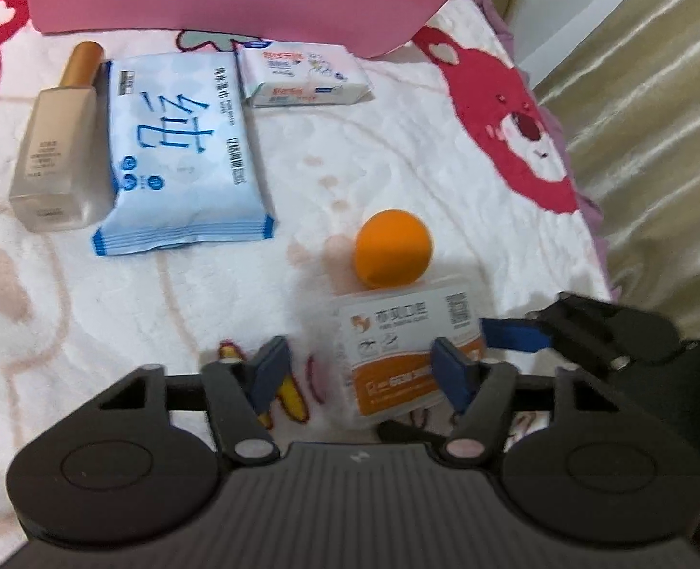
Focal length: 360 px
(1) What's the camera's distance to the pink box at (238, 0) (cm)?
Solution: 16.8 centimeters
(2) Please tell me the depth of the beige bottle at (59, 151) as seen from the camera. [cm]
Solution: 11.0 centimeters
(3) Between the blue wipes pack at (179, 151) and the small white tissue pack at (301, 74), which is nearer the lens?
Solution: The blue wipes pack
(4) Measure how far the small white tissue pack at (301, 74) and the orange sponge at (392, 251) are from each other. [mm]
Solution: 122 millimeters
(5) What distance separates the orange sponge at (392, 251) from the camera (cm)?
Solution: 16.9 centimeters
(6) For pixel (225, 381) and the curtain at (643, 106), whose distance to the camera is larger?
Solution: The curtain at (643, 106)
